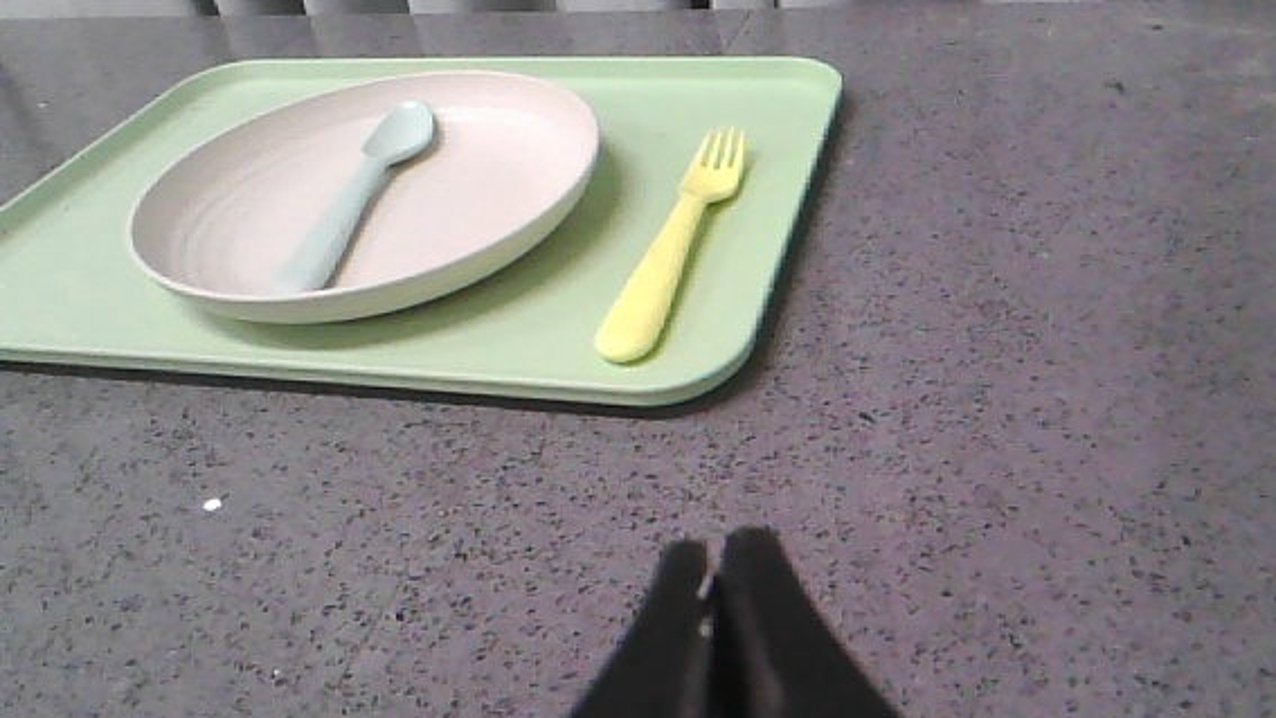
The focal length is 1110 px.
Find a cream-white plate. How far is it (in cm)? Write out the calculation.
Position in the image: (217, 223)
Endpoints: (138, 260), (597, 138)
Apparent size = √((597 − 138)² + (260 − 138)²) = 475 px
Physical size ≈ 19.0 cm
Depth = focal length × physical size ÷ apparent size = 1110 × 19.0 ÷ 475 = 44.4 cm
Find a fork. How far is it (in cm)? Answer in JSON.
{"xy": [626, 336], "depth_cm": 39.3}
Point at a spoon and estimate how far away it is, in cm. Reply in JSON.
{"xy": [401, 133], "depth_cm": 54.2}
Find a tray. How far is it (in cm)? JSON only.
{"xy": [511, 336], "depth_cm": 41.5}
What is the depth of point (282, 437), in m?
0.383
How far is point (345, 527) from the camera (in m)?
0.343
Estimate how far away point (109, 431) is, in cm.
39.8
